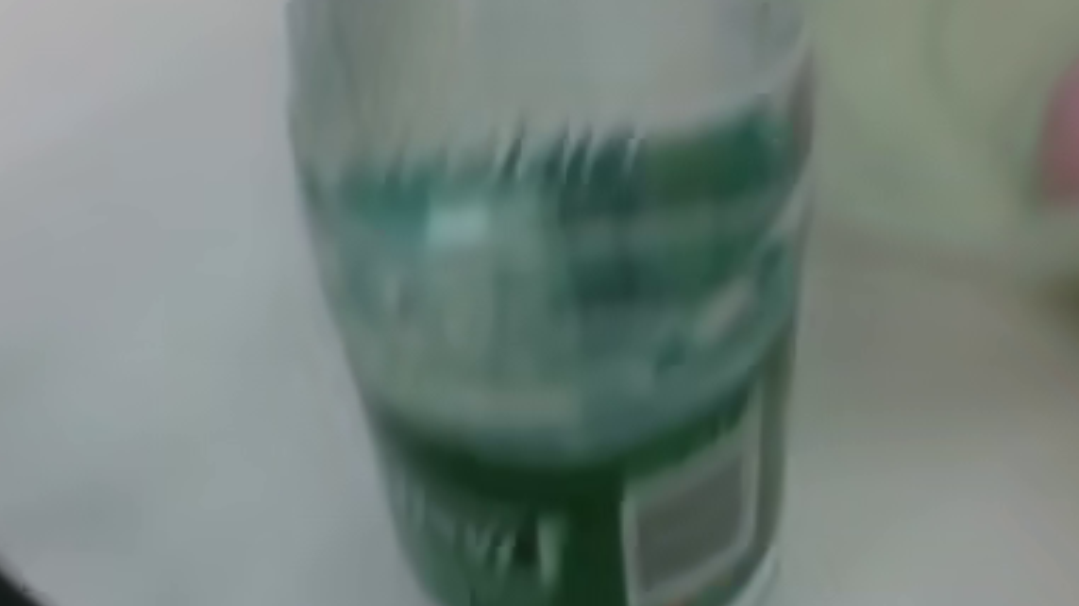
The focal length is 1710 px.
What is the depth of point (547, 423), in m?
0.200
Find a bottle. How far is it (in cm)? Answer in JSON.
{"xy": [553, 49], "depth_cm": 17.1}
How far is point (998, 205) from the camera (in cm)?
31.4
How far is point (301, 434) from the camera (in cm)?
30.6
